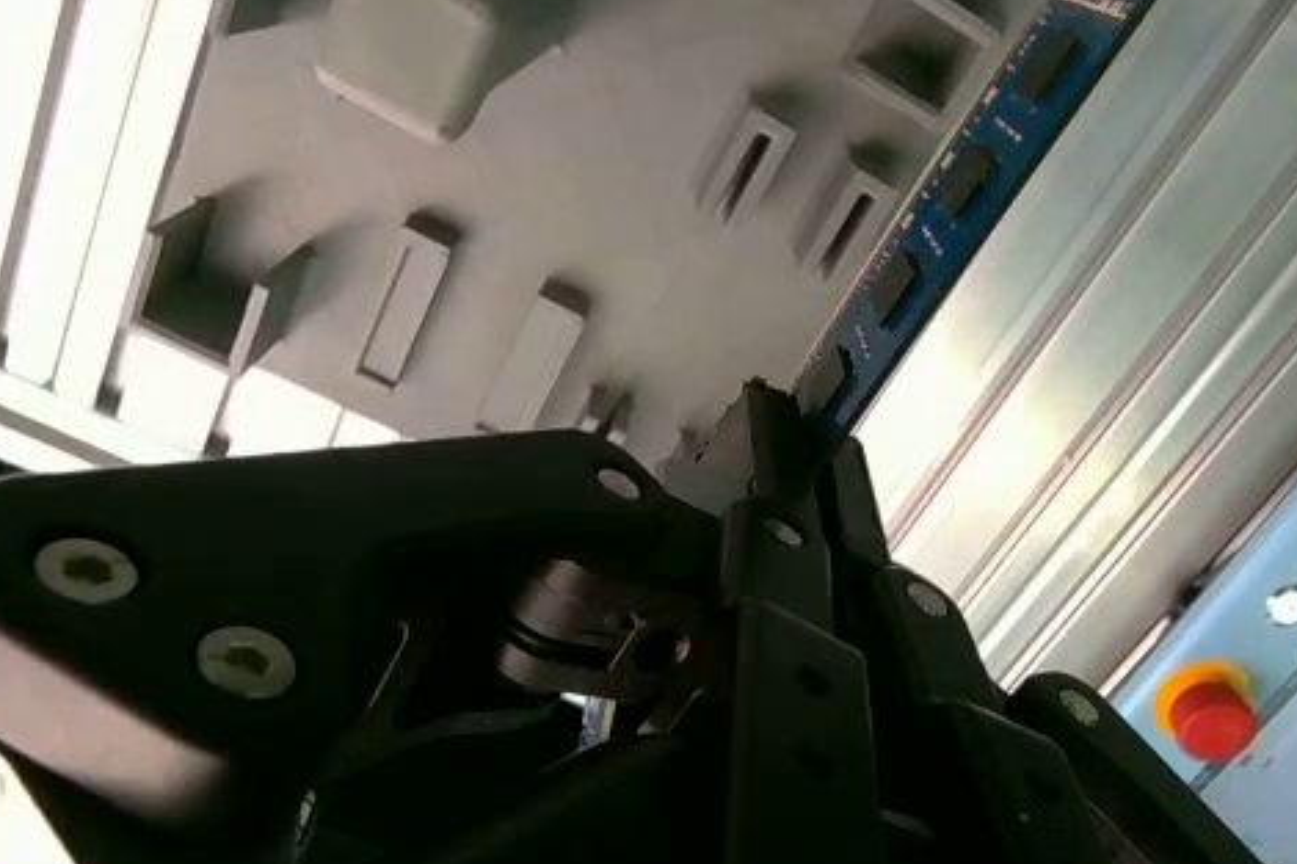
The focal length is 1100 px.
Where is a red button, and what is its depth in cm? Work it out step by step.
Position in the image: (1215, 719)
Edge pixels: (1174, 721), (1256, 721)
Size in the image = 1256 - 1174 = 82 px
True size ≈ 2.9 cm
Depth = focal length · true size / size in the image = 1100 · 2.9 / 82 = 38.9 cm
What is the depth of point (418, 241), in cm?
34.2
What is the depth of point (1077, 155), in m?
0.35
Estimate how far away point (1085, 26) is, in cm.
14.1
